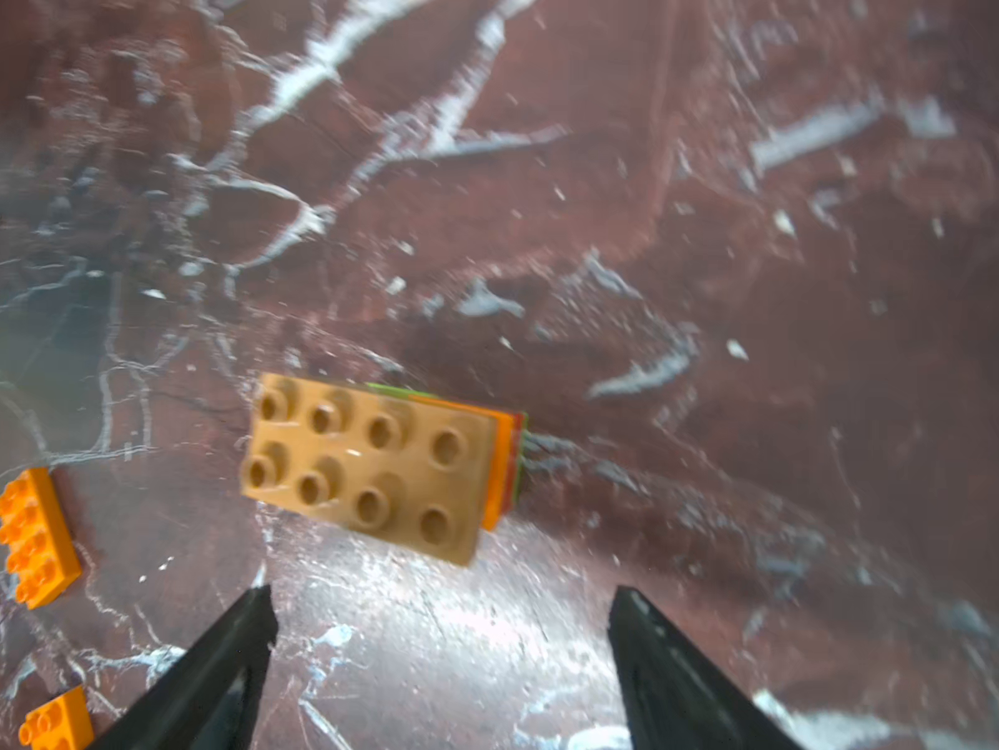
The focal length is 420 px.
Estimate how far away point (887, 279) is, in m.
0.125
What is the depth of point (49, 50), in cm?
27.3
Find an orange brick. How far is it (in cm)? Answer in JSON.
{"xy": [34, 532], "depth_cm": 23.1}
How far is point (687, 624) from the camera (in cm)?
13.6
